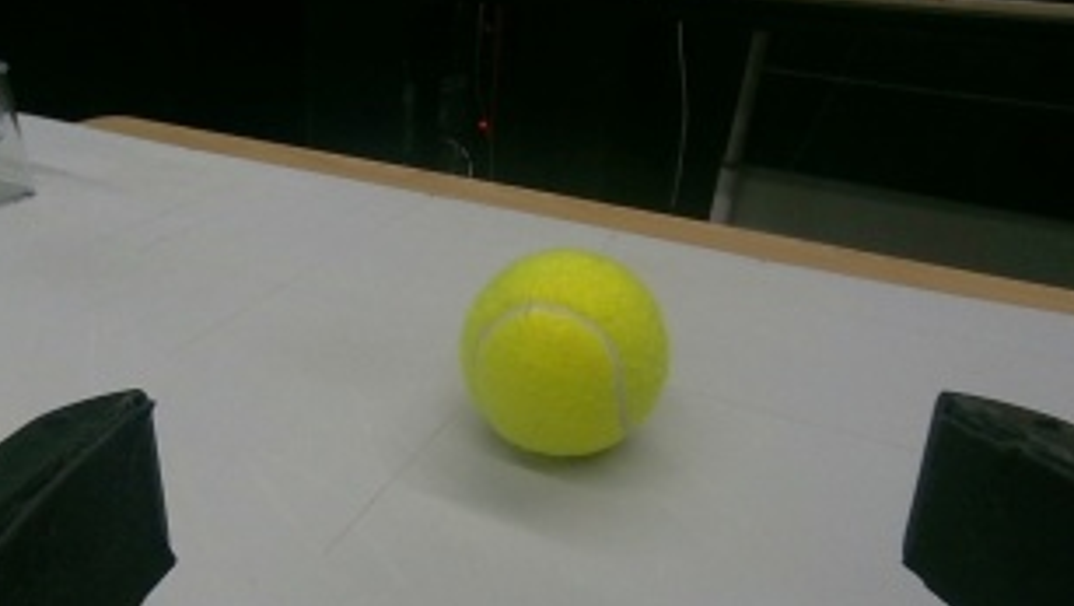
The real-world width of the tennis ball @ (x=561, y=327) is close to 6.2 cm.
The tennis ball @ (x=561, y=327) lies at roughly 21.9 cm from the camera.
